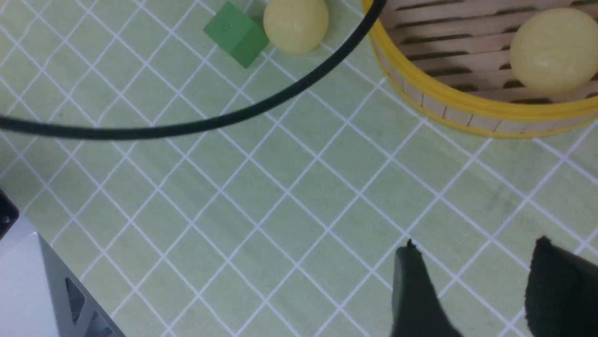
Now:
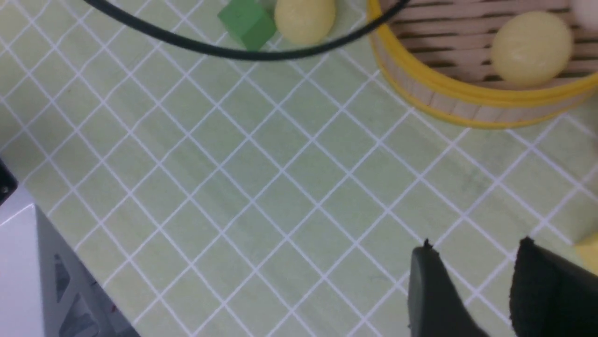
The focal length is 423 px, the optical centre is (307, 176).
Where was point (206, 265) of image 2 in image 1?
[214, 296]
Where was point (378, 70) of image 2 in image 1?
[384, 78]
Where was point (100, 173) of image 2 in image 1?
[99, 200]
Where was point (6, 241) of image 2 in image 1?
[15, 271]
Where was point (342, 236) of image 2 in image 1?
[354, 262]
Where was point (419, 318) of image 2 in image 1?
on the gripper
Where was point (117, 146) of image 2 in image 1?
[113, 171]
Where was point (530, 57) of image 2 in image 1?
[558, 63]
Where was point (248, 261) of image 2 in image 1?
[258, 291]
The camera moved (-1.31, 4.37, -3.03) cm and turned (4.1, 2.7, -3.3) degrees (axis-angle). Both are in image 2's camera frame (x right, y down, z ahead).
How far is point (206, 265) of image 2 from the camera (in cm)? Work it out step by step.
In image 1: (214, 296)
Lens distortion: small
With the camera's turn undone = (214, 296) rotated by (-4.1, -2.7, 3.3) degrees = (183, 325)
Disparity in y = 325 − 265 = 60 px
Pixels from centre = 325 − 176 = 149 px
Depth = (focal length × move down − pixels from centre × move ahead) ÷ disparity = (423 × 4.37 − 149 × (-3.03)) ÷ 60 = (1848.51 − (-451.47)) ÷ 60 = 2299.98 ÷ 60 = 38.3 cm
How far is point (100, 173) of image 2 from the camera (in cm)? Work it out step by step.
In image 1: (99, 200)
Lens distortion: small
With the camera's turn undone = (99, 200) rotated by (-4.1, -2.7, 3.3) degrees = (70, 219)
Disparity in y = 219 − 173 = 46 px
Pixels from centre = 219 − 176 = 43 px
Depth = (focal length × move down − pixels from centre × move ahead) ÷ disparity = (423 × 4.37 − 43 × (-3.03)) ÷ 46 = (1848.51 − (-130.29)) ÷ 46 = 1978.8 ÷ 46 = 43.0 cm
